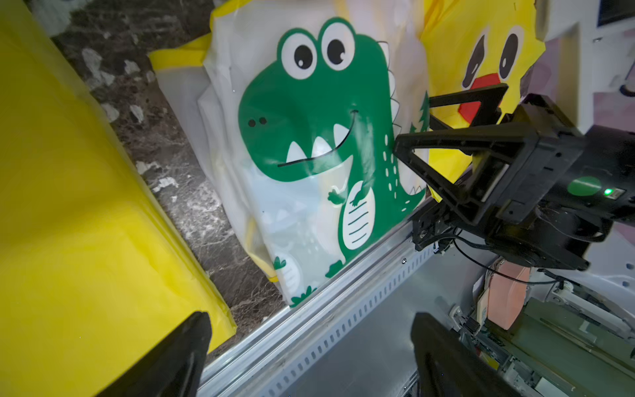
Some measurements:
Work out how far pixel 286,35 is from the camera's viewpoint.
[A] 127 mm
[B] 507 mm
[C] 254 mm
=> A
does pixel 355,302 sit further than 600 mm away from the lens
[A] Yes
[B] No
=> B
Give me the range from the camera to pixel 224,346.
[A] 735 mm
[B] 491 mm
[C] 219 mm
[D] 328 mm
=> C
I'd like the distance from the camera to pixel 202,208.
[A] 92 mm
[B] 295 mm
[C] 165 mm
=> C
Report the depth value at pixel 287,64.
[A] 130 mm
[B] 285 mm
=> A
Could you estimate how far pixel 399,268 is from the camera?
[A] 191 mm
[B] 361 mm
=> B
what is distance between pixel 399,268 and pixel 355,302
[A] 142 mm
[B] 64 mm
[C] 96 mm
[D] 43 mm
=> C
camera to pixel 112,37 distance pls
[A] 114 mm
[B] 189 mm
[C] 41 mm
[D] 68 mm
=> A
